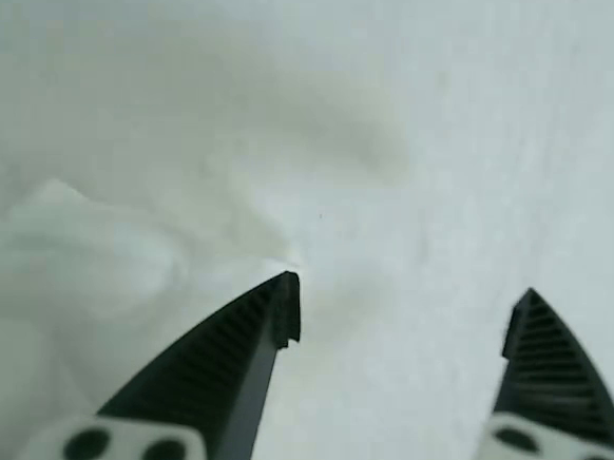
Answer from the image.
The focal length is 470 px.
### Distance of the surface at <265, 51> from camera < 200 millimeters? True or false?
True

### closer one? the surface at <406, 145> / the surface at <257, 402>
The surface at <257, 402>

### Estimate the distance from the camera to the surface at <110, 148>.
166 millimeters

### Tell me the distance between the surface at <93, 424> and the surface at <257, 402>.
39 millimeters

